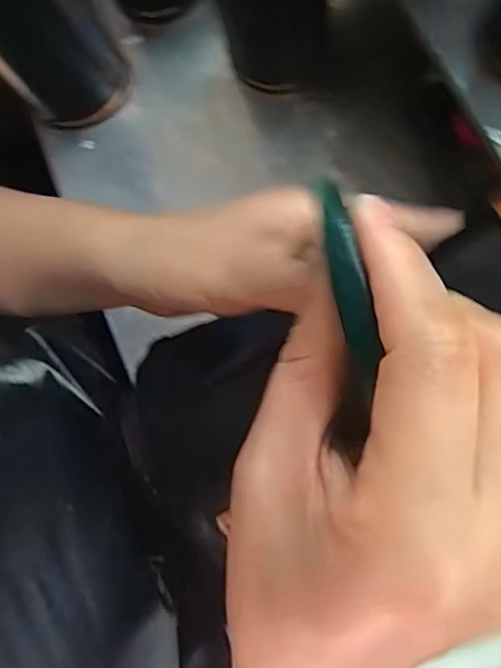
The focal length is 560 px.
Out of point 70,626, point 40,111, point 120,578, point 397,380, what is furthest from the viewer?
point 40,111

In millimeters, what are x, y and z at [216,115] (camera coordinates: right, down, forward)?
(-25, -184, 443)

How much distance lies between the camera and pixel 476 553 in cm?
11.0

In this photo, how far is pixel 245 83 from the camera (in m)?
0.43

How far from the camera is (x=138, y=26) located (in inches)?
17.96

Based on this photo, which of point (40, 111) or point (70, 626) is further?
point (40, 111)

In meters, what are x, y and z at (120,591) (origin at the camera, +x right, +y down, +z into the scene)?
(-0.051, 0.103, 0.279)

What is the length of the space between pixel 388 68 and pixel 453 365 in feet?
1.11

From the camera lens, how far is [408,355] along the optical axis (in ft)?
0.36

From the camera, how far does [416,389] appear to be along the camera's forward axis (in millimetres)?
110

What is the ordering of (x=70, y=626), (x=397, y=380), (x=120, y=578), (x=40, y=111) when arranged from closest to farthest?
(x=397, y=380) → (x=70, y=626) → (x=120, y=578) → (x=40, y=111)

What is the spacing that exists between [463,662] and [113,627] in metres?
0.21

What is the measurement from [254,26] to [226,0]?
33 mm

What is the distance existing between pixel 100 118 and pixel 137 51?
2.77 inches

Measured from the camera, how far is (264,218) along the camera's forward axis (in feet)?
0.75

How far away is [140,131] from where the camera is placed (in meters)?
0.45

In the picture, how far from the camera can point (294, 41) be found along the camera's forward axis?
405 millimetres

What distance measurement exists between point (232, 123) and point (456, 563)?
1.302 feet

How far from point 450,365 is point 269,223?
0.13m

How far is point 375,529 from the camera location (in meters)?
0.11

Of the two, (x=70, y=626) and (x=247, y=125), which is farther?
(x=247, y=125)

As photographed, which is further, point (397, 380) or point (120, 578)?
point (120, 578)

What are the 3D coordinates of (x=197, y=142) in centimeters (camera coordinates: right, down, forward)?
(-3.9, -16.1, 44.7)
